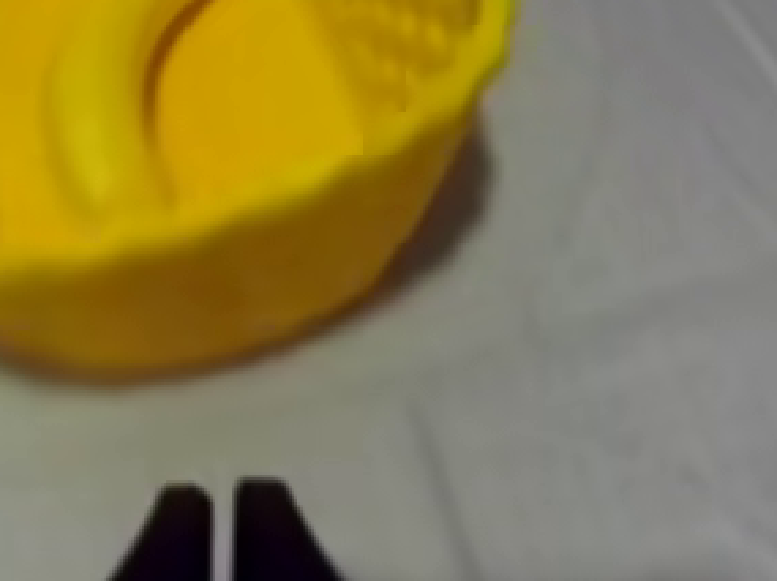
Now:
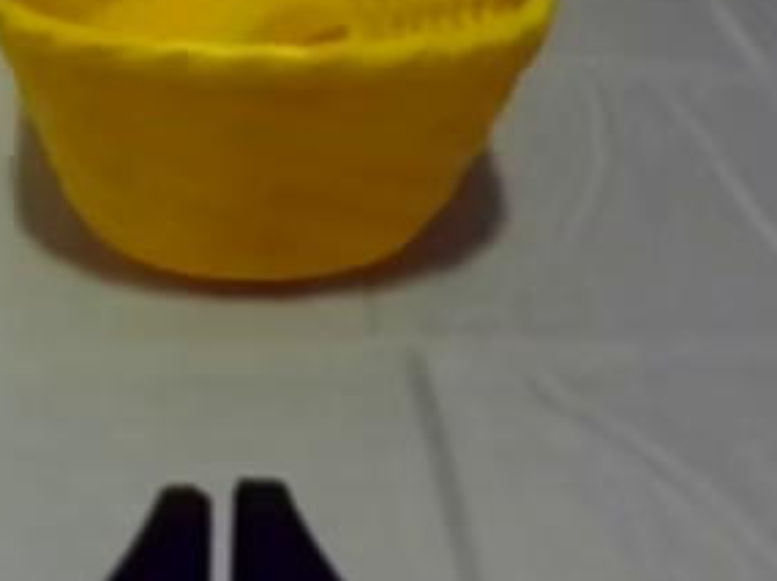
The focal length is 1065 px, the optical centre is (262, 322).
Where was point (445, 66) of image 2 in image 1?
[386, 159]
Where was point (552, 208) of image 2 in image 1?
[547, 150]
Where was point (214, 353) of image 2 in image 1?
[187, 460]
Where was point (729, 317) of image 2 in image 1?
[768, 259]
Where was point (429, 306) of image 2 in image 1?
[420, 335]
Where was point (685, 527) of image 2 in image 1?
[732, 563]
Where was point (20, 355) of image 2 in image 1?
out of view
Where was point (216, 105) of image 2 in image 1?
[107, 280]
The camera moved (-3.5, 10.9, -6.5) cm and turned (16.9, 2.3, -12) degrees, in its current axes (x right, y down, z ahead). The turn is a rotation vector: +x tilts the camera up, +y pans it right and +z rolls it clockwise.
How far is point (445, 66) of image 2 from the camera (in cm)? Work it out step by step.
In image 1: (386, 159)
Lens distortion: too large to triangulate
Depth by eye ≈ 29.1 cm
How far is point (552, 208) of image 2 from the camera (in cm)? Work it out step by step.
In image 1: (547, 150)
Lens distortion: too large to triangulate
Depth by eye ≈ 41.1 cm
